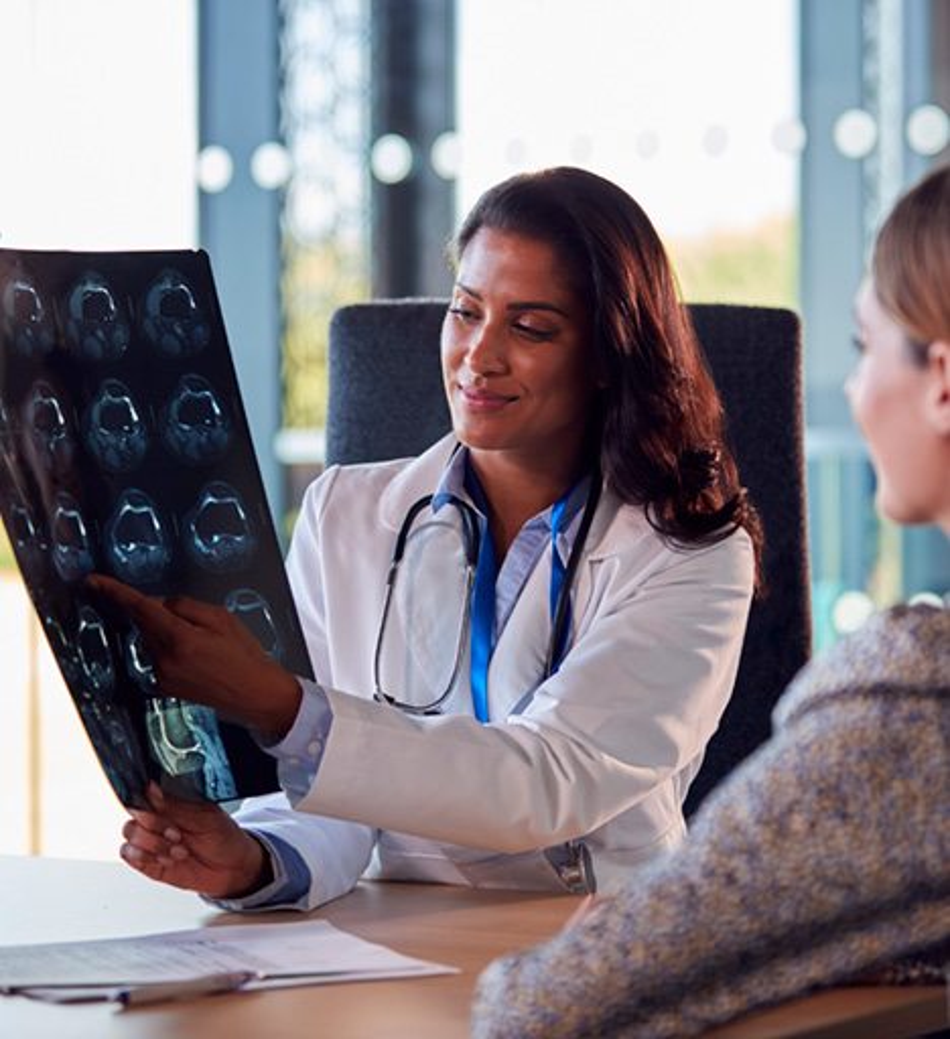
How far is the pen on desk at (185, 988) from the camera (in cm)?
180.6
